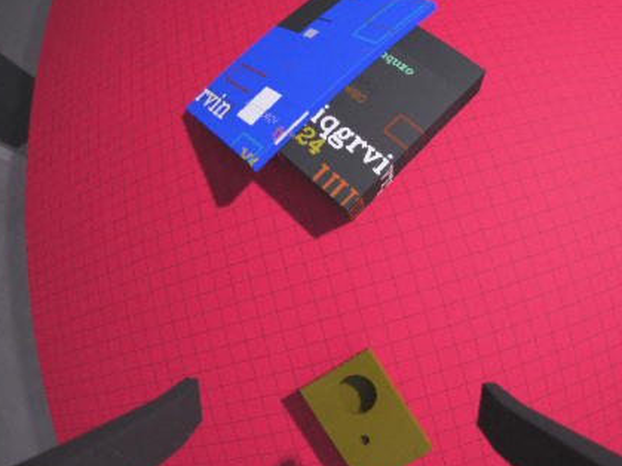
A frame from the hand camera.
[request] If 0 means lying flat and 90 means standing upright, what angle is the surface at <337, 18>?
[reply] about 17 degrees
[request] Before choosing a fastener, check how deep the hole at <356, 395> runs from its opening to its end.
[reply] about 11 millimetres
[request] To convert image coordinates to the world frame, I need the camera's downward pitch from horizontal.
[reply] about 73 degrees
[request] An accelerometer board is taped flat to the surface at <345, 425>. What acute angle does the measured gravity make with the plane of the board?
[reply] about 90 degrees
